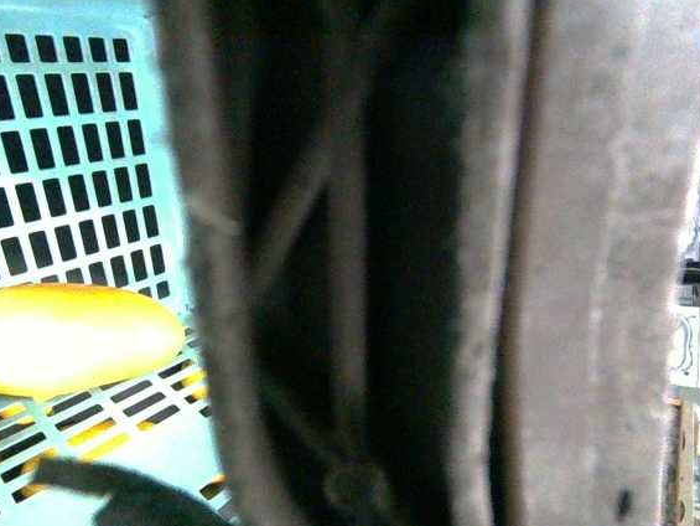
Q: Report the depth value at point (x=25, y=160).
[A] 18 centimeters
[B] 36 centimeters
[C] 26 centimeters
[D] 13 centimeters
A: C
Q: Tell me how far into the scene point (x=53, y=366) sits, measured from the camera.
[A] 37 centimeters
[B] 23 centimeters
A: B
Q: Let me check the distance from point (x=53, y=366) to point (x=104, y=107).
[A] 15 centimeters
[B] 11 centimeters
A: A
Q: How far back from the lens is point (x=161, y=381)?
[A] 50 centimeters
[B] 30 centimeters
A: B
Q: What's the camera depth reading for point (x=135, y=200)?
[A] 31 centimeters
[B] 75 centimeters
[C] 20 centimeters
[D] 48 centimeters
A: A
